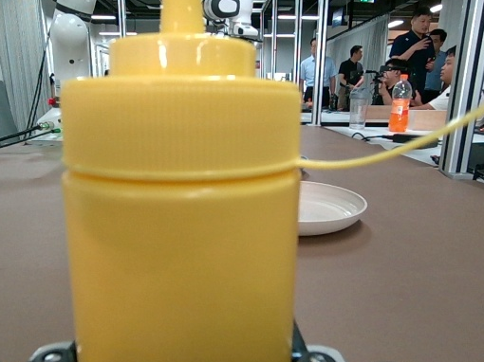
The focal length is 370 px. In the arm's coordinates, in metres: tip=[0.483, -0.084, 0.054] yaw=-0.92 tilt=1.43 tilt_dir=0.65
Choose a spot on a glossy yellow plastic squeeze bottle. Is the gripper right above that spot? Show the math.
Glossy yellow plastic squeeze bottle: at (180, 181)
Going straight down, the gripper lands: below the picture
Offset right in the picture ≈ 0.003 m
Offset up in the picture ≈ -0.069 m (measured in the arm's xy plane; from this camera angle, the point appears above the landing spot)
Picture right, in the arm's axes = (cos(yaw), sin(yaw)) = (cos(-0.92), sin(-0.92)) = (0.606, -0.796)
Picture up, in the arm's axes = (-sin(yaw), cos(yaw)) = (0.796, 0.606)
Move = offset right × picture right + offset up × picture up = 0.003 × (0.606, -0.796) + (-0.069) × (0.796, 0.606) = (-0.053, -0.044) m
Goal = tip + move = (0.483, -0.084) + (-0.053, -0.044) = (0.430, -0.128) m
Distance to move = √((-0.053)² + (-0.044)²) = 0.069 m
Lined up (within 0.02 m)? 0.069 ≥ 0.02, so no
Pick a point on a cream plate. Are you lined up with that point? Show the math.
Cream plate: at (328, 209)
Going straight down, the gripper lands: below the picture
Offset right in the picture ≈ 0.159 m
Offset up in the picture ≈ 0.335 m
Picture right, in the arm's axes = (cos(yaw), sin(yaw)) = (cos(-0.92), sin(-0.92)) = (0.606, -0.796)
Picture up, in the arm's axes = (-sin(yaw), cos(yaw)) = (0.796, 0.606)
Move = offset right × picture right + offset up × picture up = 0.159 × (0.606, -0.796) + 0.335 × (0.796, 0.606) = (0.363, 0.076) m
Goal = tip + move = (0.483, -0.084) + (0.363, 0.076) = (0.846, -0.008) m
Distance to move = √(0.363² + 0.076²) = 0.371 m
Lined up (within 0.02 m)? 0.371 ≥ 0.02, so no
